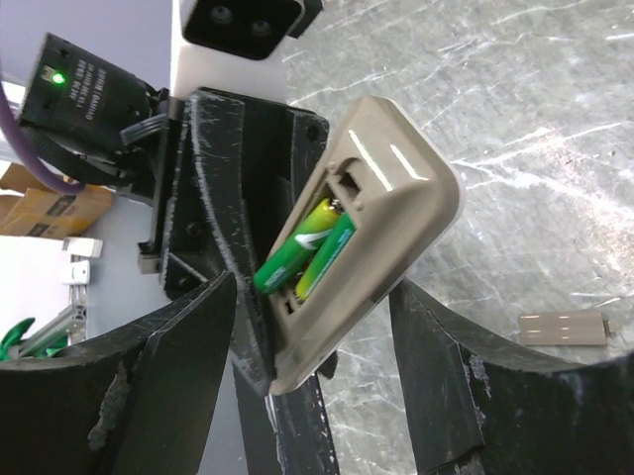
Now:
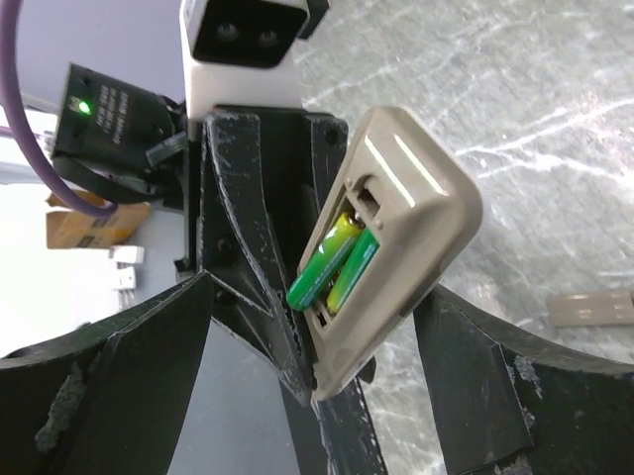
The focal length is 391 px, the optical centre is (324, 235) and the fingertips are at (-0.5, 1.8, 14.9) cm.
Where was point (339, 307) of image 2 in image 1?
[308, 294]
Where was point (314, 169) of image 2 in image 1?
[293, 162]
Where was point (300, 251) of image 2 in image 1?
[273, 240]
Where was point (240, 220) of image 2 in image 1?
[214, 201]
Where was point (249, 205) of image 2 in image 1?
[225, 188]
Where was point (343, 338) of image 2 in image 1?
[308, 327]
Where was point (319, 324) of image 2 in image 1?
[286, 311]
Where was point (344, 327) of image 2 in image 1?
[311, 314]
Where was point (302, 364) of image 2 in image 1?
[264, 353]
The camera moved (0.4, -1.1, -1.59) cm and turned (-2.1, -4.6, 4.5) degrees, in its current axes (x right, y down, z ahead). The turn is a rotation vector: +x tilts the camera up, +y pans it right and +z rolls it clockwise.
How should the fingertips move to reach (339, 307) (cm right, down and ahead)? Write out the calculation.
In image 1: (308, 294)
Lens distortion: small
With the camera's turn undone = (308, 294) rotated by (2.1, 4.6, -4.5) degrees = (343, 279)
Parallax in y = 279 - 307 = -28 px
Pixels from centre = 279 - 235 = 44 px
Depth = (focal length * move down - pixels from centre * move ahead) / parallax = (391 * (-1.1) - 44 * (-1.59)) / (-28) = (-430.1 - (-69.96)) / (-28) = -360.14 / (-28) = 12.9 cm
Right of the camera = (x - centre x) * depth / focal length = (339 - 324) * 12.9 / 391 = 0.5 cm
Down from the camera = (y - centre y) * depth / focal length = (307 - 235) * 12.9 / 391 = 2.4 cm
From the fingertips = (right, down, depth) - fingertips = (0.5, 2.4, 12.9) - (-0.5, 1.8, 14.9) = (1.0, 0.6, -2.0) cm
Between the fingers? maybe
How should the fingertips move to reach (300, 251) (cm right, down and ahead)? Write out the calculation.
In image 1: (273, 240)
Lens distortion: small
With the camera's turn undone = (273, 240) rotated by (2.1, 4.6, -4.5) degrees = (305, 228)
Parallax in y = 228 - 251 = -23 px
Pixels from centre = 228 - 235 = -7 px
Depth = (focal length * move down - pixels from centre * move ahead) / parallax = (391 * (-1.1) - (-7) * (-1.59)) / (-23) = (-430.1 - 11.13) / (-23) = -441.23 / (-23) = 19.2 cm
Right of the camera = (x - centre x) * depth / focal length = (300 - 324) * 19.2 / 391 = -1.2 cm
Down from the camera = (y - centre y) * depth / focal length = (251 - 235) * 19.2 / 391 = 0.8 cm
From the fingertips = (right, down, depth) - fingertips = (-1.2, 0.8, 19.2) - (-0.5, 1.8, 14.9) = (-0.7, -1.0, 4.3) cm
Between the fingers? no
